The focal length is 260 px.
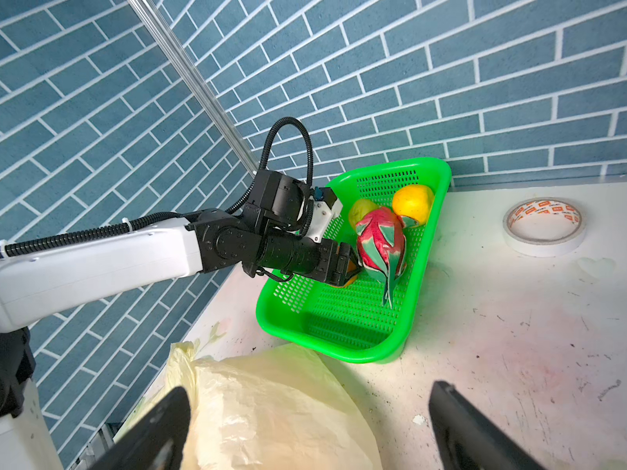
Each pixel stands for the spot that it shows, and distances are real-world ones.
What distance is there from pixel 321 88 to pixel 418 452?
60.5 centimetres

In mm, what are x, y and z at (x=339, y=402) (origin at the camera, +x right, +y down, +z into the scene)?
(31, 191, 316)

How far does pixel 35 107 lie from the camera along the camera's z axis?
1.659 ft

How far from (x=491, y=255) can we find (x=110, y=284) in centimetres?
50.5

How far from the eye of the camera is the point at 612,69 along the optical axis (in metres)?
0.361

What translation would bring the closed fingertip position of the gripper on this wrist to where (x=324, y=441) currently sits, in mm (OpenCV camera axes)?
(15, 146, 175)

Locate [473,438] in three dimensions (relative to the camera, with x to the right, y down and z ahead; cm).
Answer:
(4.1, 5.0, 6.8)

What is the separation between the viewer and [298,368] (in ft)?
1.181

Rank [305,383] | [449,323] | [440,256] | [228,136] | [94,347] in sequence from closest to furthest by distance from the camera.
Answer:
[305,383]
[449,323]
[440,256]
[94,347]
[228,136]

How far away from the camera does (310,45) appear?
1.729 feet

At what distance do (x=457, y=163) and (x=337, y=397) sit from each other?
18.65 inches

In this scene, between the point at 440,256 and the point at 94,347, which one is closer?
the point at 440,256

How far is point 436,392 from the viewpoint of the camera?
0.089 metres

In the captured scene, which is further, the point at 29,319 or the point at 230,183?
the point at 230,183

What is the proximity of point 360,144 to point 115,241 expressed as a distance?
20.93 inches

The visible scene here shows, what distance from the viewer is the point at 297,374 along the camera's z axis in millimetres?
345

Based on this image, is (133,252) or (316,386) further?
(316,386)

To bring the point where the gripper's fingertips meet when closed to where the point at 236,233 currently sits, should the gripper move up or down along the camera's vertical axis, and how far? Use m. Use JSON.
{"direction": "up", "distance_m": 0.055}

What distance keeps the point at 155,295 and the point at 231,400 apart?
51.0 cm

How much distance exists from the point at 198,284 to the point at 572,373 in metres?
0.775

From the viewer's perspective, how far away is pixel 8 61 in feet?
1.576

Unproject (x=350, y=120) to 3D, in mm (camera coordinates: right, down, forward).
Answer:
(82, -236, 600)

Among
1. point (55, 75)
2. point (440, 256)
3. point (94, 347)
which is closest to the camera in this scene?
point (440, 256)

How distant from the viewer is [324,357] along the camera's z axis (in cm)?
44.4

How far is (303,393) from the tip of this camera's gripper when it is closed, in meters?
0.250

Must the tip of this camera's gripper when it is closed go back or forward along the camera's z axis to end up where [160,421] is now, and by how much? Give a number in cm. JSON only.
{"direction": "back", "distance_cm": 2.0}

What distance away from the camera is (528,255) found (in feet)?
1.309
